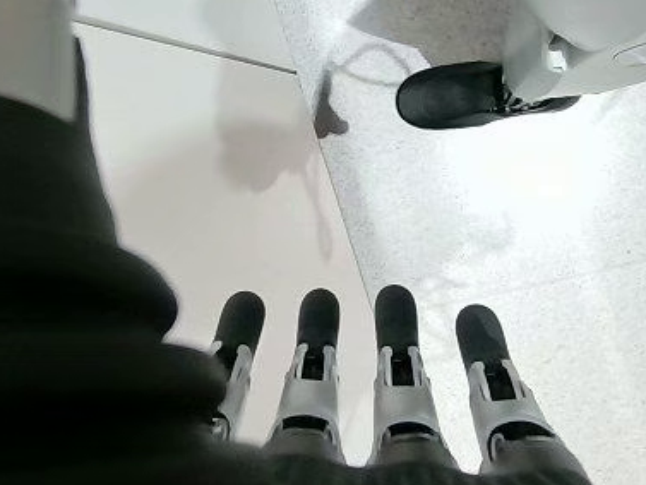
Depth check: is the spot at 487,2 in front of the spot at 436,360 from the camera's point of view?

Yes

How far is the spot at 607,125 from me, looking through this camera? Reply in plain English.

By my estimate, the spot at 607,125 is 54 cm from the camera.

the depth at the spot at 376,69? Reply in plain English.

The camera's distance to the spot at 376,69 comes out to 55 cm.

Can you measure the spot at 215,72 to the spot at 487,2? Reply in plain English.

From the spot at 215,72 to the spot at 487,2 it is 35 cm.

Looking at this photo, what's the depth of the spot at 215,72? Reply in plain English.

The spot at 215,72 has a depth from the camera of 30 cm.

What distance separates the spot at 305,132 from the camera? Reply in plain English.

The estimated depth of the spot at 305,132 from the camera is 48 cm.

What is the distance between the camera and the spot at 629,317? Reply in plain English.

From the viewpoint of this photo, the spot at 629,317 is 58 cm away.

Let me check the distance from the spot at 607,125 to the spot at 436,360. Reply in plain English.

Measured in 3D, the distance from the spot at 607,125 to the spot at 436,360 is 31 cm.

